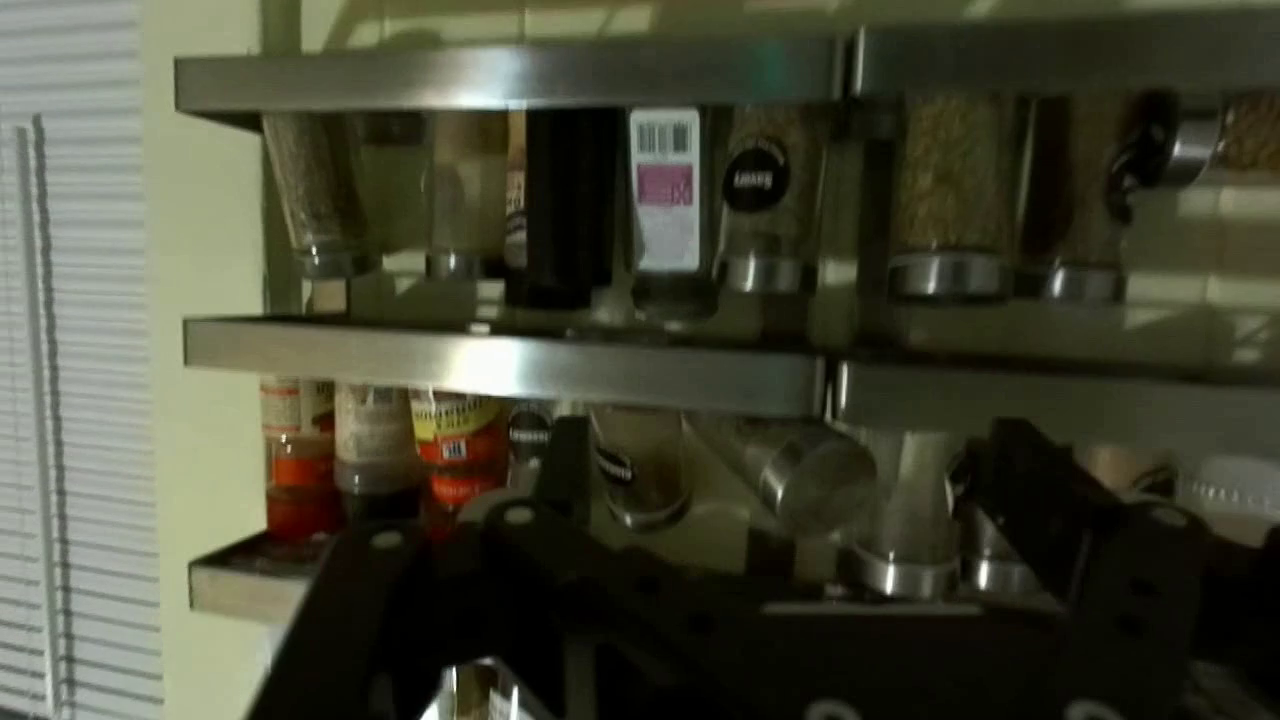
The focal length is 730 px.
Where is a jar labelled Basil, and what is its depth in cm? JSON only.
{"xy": [771, 178], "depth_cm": 28.8}
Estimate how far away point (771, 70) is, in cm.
27.6
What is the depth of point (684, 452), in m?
0.348
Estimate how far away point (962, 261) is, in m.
0.260
